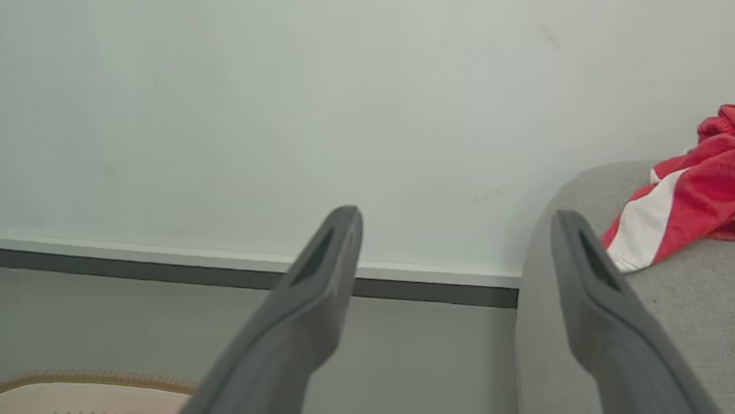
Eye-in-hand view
### Depth of point (x=128, y=133) from the viewer? Give it in meters.
0.757

### Tell me which of point (x=287, y=240) and point (x=437, y=87) sits nearer to the lens.
point (x=437, y=87)

### I need to know: is point (x=647, y=339) nearer the camera than point (x=103, y=350) is? Write 1 for yes and 0 for no.
1

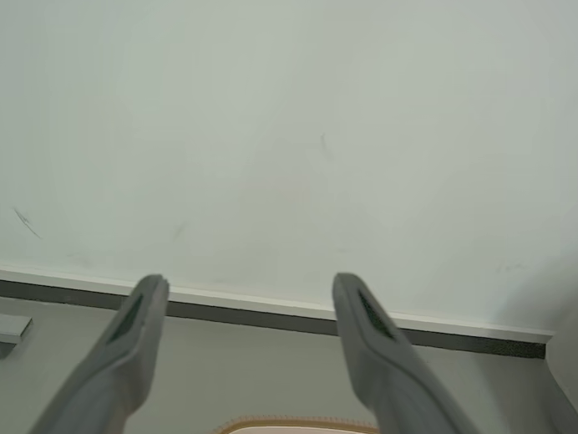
### Depth of point (x=469, y=278) from the viewer? Give it in meters.
0.758

### I need to know: is point (x=126, y=196) nearer the camera than point (x=428, y=268) is? Write 1 for yes and 0 for no.
1

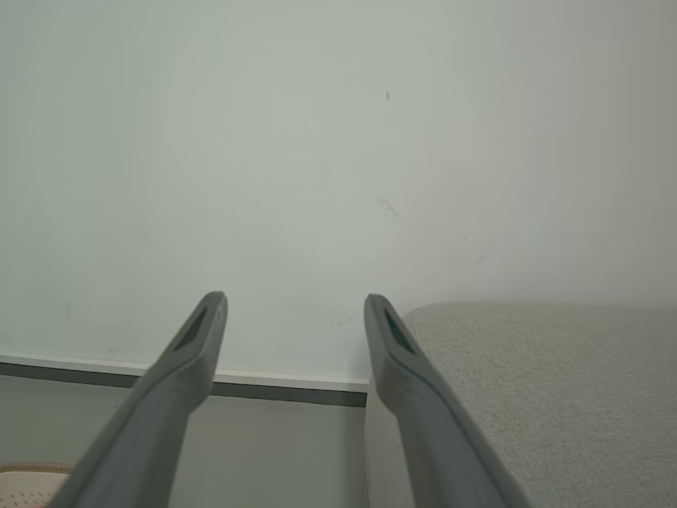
### Depth of point (x=331, y=155) from the viewer? Give it in meters.
0.557

### I need to know: is point (x=55, y=146) nearer the camera than the seat at (x=559, y=390) is? Write 1 for yes and 0 for no.
0

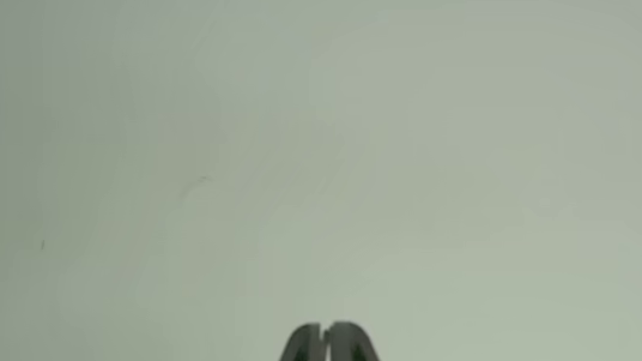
### Depth of point (x=106, y=226) from the viewer? Give it in meters.
0.628

